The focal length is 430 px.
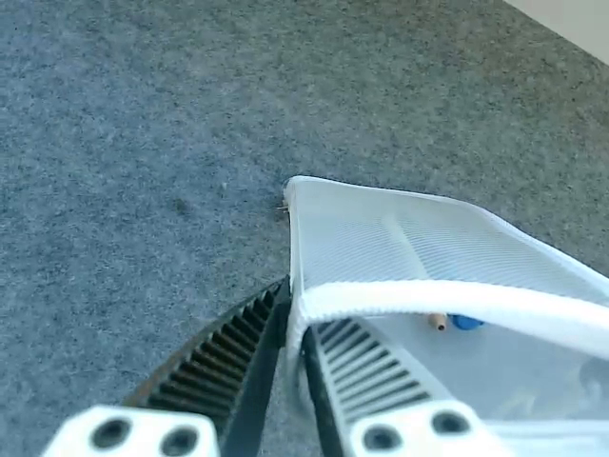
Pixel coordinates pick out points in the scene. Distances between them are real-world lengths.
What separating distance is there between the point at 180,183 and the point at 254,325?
0.20 metres

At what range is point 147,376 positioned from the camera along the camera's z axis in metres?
0.24

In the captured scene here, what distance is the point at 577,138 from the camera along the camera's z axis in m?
0.35

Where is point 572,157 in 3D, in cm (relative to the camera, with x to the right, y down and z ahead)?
(21.4, -5.6, 34.4)

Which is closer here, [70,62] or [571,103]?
[70,62]

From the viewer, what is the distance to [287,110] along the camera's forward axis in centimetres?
32.9

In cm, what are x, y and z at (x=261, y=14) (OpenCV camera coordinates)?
(-3.6, -18.1, 36.6)

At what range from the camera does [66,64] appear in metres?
0.32

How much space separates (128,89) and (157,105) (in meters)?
0.03

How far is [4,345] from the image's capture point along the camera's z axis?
23.8 cm

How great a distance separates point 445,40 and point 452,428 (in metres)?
0.38

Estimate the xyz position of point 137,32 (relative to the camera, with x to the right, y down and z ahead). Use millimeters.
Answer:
(-132, -154, 341)

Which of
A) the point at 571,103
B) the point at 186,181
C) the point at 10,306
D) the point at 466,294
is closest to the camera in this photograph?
the point at 466,294

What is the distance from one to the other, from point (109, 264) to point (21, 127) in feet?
0.40

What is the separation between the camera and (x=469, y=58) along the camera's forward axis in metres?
0.37

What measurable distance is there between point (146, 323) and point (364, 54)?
270 millimetres

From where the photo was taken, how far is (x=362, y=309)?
0.360ft

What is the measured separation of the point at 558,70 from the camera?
381 millimetres

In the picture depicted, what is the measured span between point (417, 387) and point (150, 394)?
5.4 cm

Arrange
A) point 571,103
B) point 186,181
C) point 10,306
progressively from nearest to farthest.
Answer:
point 10,306, point 186,181, point 571,103

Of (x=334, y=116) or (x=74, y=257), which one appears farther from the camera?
(x=334, y=116)

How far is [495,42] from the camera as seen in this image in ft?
1.26

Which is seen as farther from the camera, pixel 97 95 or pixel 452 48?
pixel 452 48
